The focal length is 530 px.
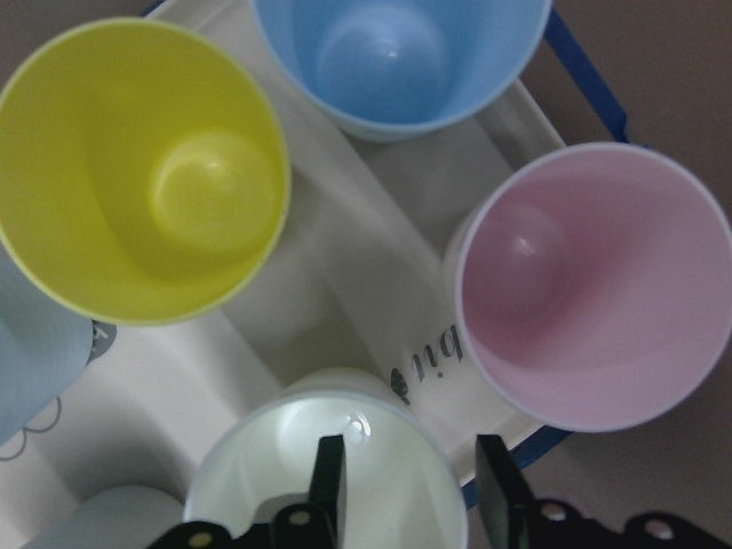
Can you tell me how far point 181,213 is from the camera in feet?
0.699

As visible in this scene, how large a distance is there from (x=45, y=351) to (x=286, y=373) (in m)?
0.088

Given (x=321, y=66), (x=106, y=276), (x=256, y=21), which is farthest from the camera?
(x=321, y=66)

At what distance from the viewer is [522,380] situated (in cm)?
16.6

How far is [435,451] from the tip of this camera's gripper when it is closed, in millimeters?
10

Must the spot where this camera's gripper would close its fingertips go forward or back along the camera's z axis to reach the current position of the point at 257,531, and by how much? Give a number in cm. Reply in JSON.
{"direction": "back", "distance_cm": 4.5}

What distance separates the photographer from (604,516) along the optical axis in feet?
0.774

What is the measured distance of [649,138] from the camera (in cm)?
22.2

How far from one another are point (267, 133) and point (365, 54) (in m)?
0.075

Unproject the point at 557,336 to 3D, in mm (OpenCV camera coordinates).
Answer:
(70, 22, 197)

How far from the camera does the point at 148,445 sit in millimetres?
224

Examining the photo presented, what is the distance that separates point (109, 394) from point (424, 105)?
0.577ft

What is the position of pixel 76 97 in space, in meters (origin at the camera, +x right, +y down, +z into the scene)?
(-0.081, -0.050, 0.147)

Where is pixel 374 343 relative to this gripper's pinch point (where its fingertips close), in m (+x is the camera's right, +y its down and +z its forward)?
(-0.010, -0.029, 0.061)

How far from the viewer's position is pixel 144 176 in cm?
20.4

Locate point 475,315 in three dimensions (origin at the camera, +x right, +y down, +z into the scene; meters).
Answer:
(0.043, 0.015, 0.213)

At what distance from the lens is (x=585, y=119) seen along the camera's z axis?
0.723 ft

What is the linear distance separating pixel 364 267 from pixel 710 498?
18.8cm

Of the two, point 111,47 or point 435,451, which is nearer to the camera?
point 111,47

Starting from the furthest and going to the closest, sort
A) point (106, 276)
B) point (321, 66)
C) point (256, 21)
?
point (321, 66) > point (106, 276) > point (256, 21)

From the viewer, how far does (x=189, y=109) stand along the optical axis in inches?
7.13

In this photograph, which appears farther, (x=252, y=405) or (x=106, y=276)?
(x=252, y=405)

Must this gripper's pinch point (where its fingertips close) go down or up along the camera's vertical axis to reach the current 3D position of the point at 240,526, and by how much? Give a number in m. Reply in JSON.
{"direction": "down", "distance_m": 0.021}

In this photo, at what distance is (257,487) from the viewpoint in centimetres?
18.9

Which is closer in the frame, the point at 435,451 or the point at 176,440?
the point at 435,451

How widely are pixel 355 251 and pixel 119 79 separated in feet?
0.341

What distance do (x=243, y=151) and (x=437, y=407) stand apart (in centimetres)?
13.2
